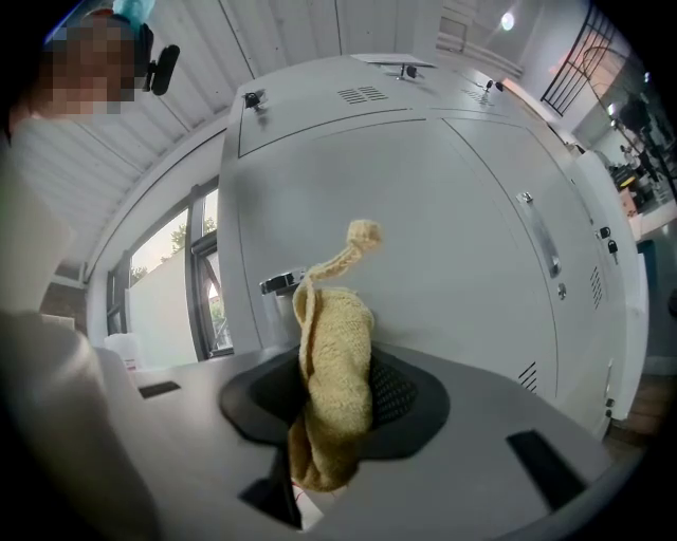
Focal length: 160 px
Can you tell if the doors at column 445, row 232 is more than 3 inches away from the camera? yes
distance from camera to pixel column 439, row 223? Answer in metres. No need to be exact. 0.12 metres
